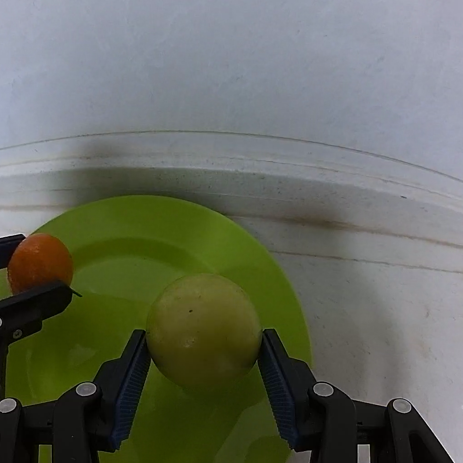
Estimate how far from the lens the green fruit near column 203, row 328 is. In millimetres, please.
94 millimetres
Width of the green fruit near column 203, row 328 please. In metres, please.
0.044 metres
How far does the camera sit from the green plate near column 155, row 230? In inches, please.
7.2 inches
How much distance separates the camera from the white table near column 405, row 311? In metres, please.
0.160 metres
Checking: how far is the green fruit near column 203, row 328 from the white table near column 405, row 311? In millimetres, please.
158 millimetres
